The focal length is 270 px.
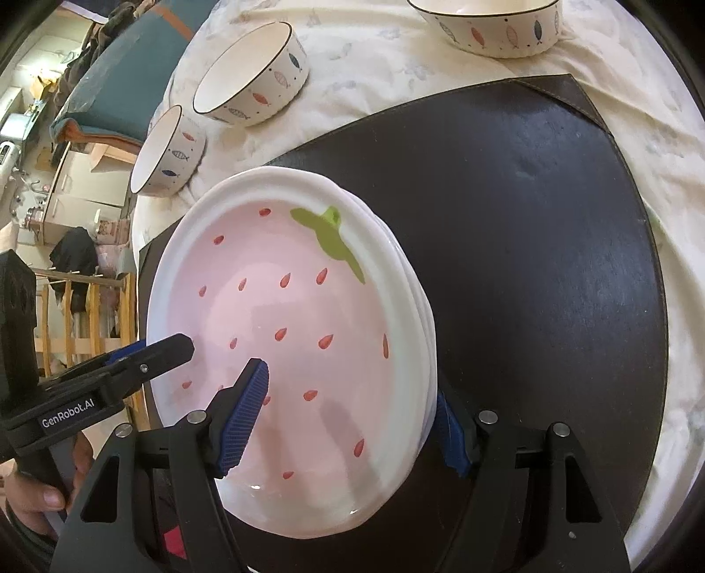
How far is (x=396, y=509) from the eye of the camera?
4.71 inches

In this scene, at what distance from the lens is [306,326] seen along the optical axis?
5.16 inches

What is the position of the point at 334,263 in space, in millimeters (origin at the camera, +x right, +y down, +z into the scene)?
(-3, -13, 121)

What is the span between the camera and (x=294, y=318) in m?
0.135

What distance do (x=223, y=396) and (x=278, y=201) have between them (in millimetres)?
91

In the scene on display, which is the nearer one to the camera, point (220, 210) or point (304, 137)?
point (220, 210)

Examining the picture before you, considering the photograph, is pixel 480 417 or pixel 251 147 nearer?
pixel 480 417

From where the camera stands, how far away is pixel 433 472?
113 mm

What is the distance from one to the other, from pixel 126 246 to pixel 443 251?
2338 millimetres

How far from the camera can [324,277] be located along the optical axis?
0.125 meters

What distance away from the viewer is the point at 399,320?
87mm

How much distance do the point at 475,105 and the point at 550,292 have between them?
111mm

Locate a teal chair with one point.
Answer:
[110,97]

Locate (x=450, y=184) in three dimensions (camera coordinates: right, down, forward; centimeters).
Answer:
(5.5, -5.5, 12.1)

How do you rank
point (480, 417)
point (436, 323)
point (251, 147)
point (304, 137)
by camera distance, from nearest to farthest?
1. point (480, 417)
2. point (436, 323)
3. point (304, 137)
4. point (251, 147)

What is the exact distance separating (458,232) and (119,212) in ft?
8.719

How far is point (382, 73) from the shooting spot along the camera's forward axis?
145mm

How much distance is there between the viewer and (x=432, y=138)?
0.417 feet
